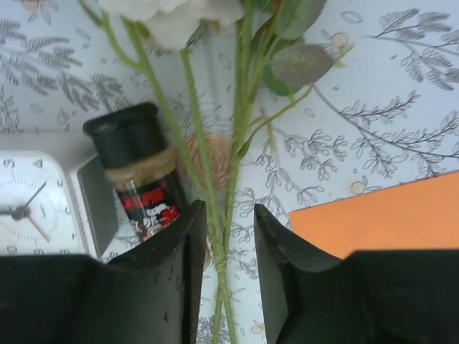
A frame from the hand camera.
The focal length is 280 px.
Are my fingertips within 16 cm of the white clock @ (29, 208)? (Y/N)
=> Y
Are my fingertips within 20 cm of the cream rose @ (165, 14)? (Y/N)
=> Y
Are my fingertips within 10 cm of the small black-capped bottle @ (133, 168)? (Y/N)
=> Y
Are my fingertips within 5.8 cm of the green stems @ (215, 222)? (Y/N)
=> Y
